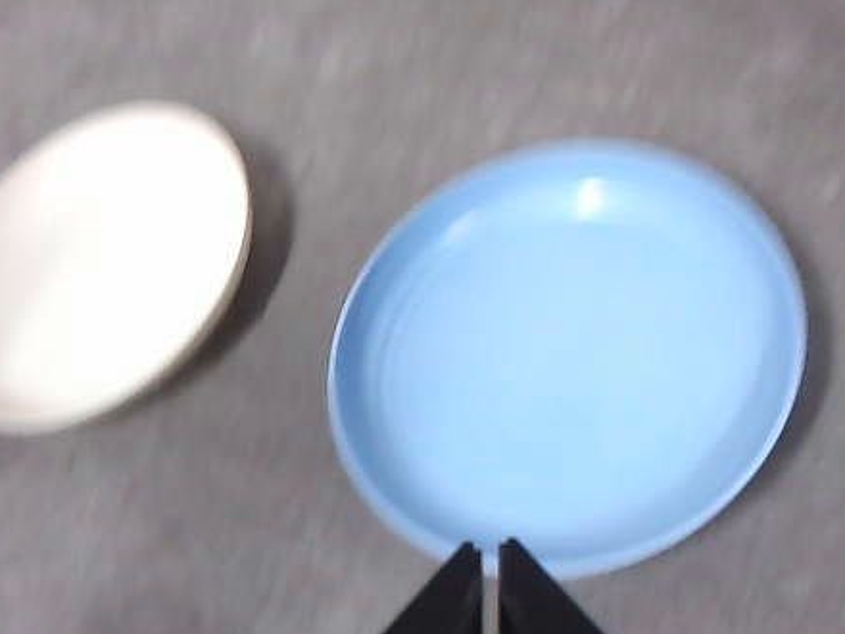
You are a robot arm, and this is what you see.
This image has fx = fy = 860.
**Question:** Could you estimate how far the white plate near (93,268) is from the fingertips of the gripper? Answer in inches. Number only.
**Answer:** 17.2

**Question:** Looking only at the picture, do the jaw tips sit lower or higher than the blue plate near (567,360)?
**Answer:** lower

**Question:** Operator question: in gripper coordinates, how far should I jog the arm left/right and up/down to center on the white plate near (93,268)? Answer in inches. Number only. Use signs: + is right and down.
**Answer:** (-8.7, 2.2)

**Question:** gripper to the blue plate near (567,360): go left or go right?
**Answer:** right

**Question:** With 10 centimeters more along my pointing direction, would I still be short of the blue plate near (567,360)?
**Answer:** yes

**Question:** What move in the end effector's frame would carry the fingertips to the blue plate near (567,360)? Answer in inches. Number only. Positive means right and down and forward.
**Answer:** (1.4, 2.5, 9.7)

